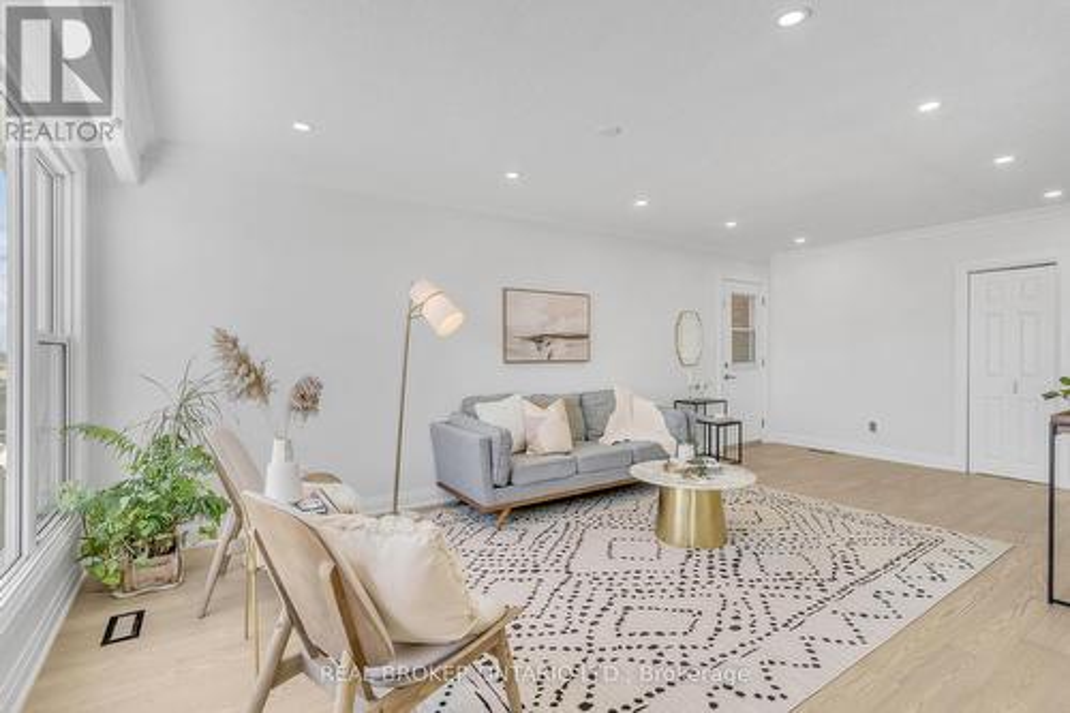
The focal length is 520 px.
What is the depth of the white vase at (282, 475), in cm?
204.9
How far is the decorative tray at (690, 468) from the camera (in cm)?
340.8
